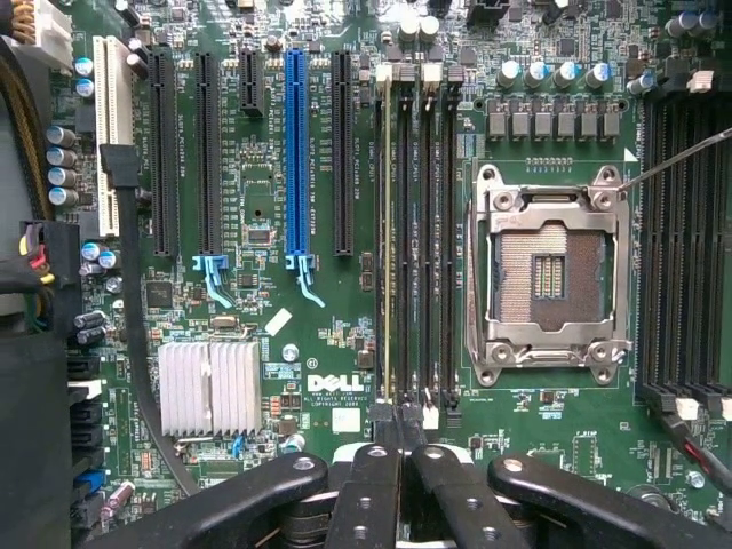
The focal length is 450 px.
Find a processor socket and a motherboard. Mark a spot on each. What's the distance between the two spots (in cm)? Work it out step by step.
Processor socket: at (553, 265), depth ≈ 20.8 cm
Motherboard: at (390, 214), depth ≈ 20.7 cm
Gap in the image plane ≈ 7.9 cm
Depth gap = 20.8 - 20.7 = 0.1 cm
Distance = √(gap in the image plane² + depth gap²) = √(7.9² + 0.1²) = 7.9 cm
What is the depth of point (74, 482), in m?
0.20
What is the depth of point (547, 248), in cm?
20.7
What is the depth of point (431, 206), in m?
0.21
